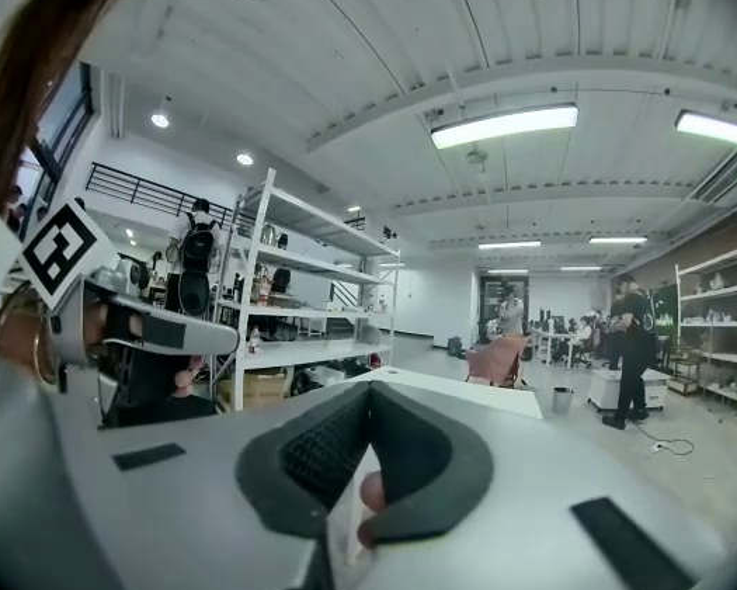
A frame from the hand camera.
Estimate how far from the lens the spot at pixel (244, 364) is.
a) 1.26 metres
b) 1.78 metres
a)
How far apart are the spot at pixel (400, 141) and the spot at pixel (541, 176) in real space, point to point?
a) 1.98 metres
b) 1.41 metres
a)
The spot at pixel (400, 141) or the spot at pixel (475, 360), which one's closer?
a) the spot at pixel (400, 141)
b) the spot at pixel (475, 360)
a)
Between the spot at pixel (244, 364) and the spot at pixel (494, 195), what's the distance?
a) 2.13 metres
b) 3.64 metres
b)
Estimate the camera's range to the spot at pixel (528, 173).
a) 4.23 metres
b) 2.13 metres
b)
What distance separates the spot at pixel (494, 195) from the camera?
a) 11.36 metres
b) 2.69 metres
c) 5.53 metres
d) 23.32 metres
b)
